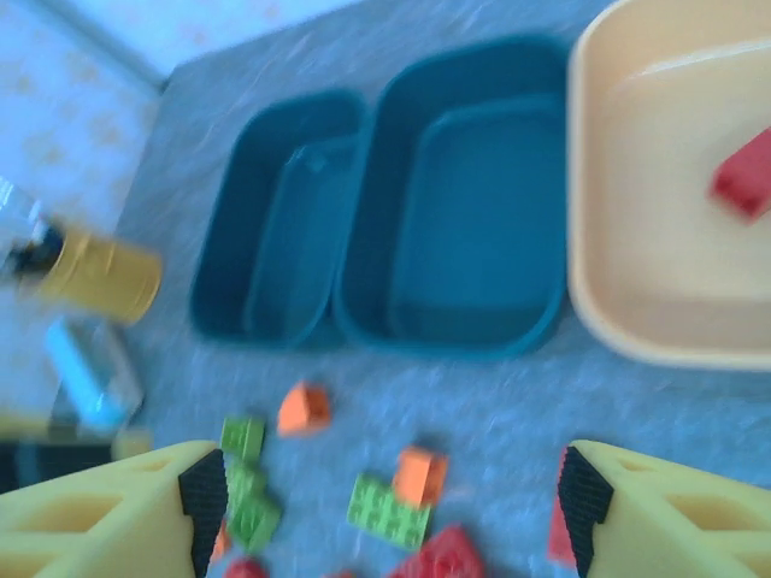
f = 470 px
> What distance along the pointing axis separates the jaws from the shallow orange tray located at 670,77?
30.1 cm
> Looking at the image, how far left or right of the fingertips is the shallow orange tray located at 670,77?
20.2 cm right
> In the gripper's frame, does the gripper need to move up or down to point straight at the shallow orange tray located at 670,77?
up
